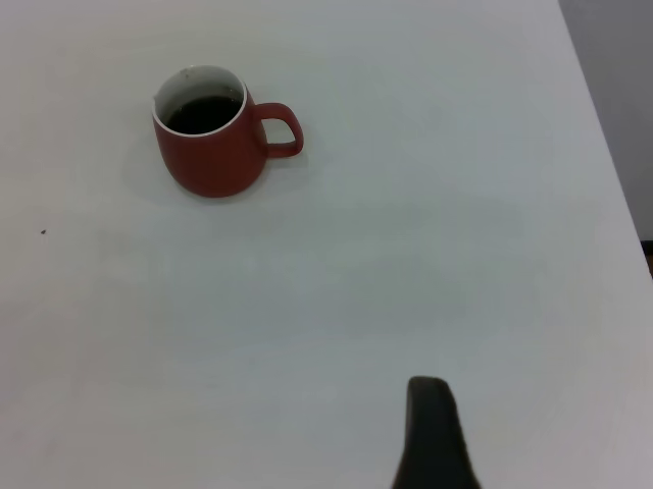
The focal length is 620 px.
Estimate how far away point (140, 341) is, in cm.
50.6
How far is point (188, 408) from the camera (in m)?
0.479
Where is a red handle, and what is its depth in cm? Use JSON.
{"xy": [263, 111], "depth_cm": 54.0}
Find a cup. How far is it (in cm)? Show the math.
Pixel: (216, 163)
Edges: (182, 69), (255, 178)
Apparent size = sqrt((255 - 182)**2 + (178 - 69)**2) = 131 px
Physical size ~ 11.5 cm
Distance = focal length * physical size / apparent size = 620 * 11.5 / 131 = 54.4 cm
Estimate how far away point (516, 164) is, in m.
0.595
